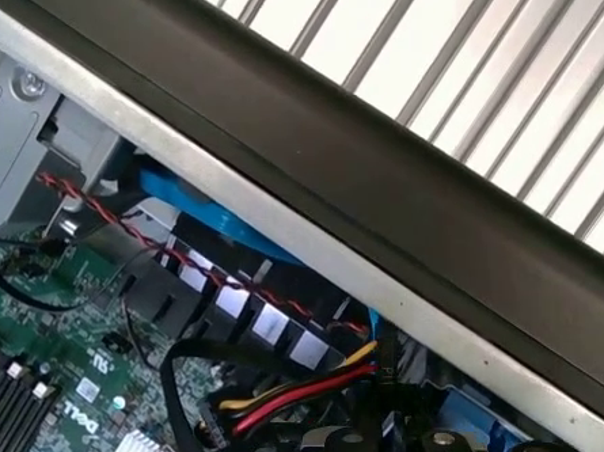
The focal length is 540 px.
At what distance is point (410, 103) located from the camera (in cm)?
32.1

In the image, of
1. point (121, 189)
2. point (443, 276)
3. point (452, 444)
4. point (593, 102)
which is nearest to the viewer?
point (452, 444)

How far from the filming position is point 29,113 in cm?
25.8

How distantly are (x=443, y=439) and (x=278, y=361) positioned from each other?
129 mm

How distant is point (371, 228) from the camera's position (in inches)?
5.89

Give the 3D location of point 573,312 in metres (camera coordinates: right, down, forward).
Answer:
(0.074, 0.024, 0.138)

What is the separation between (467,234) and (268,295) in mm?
94

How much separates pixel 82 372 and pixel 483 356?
0.923 feet

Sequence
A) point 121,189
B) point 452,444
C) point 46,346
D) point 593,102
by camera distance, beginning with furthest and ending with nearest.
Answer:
point 46,346
point 593,102
point 121,189
point 452,444

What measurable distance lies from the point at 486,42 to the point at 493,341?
226mm

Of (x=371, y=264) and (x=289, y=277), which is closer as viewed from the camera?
(x=371, y=264)

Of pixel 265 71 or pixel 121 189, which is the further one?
pixel 121 189

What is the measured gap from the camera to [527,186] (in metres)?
0.304

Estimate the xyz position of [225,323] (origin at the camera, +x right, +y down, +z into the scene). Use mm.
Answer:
(-34, 44, 241)

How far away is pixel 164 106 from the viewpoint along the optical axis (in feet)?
0.545

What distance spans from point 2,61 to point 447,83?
23.3 centimetres

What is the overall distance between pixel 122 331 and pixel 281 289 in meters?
0.159

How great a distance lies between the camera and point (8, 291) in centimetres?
33.5

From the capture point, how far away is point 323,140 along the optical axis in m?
0.154

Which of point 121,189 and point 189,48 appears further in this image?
point 121,189

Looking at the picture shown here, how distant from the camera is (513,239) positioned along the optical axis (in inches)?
5.65

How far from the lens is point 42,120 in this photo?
10.09 inches

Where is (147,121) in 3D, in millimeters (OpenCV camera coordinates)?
(-47, -32, 168)
